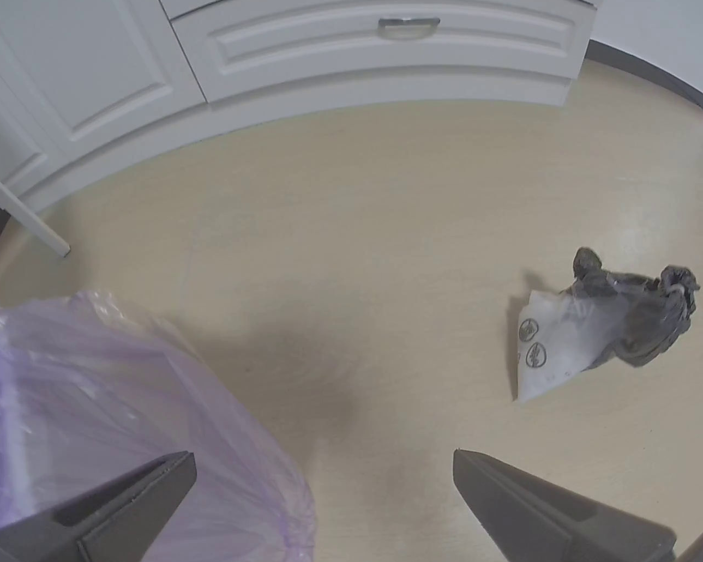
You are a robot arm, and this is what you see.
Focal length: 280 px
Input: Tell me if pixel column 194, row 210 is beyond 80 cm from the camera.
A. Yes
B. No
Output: B
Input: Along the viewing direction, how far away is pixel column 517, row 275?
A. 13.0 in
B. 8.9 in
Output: A
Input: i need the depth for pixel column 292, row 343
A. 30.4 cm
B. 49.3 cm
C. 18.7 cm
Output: A
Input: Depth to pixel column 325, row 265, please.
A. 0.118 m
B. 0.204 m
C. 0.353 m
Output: C
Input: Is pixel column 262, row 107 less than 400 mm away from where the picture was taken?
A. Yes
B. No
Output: B
